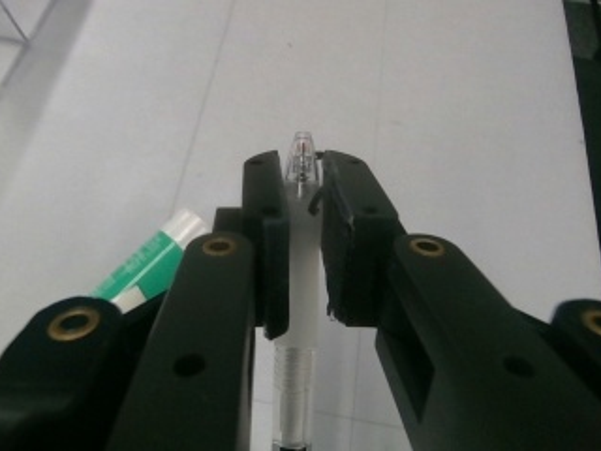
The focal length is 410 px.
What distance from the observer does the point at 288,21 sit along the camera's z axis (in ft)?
0.780

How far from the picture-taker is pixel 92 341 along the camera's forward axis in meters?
0.056

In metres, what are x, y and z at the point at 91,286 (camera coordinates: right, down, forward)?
(-0.091, 0.026, 0.170)

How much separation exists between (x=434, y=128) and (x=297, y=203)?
0.143 meters

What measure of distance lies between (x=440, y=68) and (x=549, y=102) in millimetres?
61

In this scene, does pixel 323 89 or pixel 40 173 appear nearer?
pixel 40 173

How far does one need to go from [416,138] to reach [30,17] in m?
0.228

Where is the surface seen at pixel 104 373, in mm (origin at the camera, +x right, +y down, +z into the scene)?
(-27, 20, 53)

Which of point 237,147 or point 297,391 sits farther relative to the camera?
point 237,147

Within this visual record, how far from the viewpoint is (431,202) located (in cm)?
20.0

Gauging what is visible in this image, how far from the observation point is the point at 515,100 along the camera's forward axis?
0.748ft

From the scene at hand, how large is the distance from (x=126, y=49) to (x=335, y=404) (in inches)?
8.30

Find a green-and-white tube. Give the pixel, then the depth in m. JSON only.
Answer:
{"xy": [145, 262], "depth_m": 0.153}

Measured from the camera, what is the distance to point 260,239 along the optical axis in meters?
0.081

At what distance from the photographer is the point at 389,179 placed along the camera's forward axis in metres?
0.203

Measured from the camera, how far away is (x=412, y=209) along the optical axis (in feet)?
0.647

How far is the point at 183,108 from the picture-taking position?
20.9cm
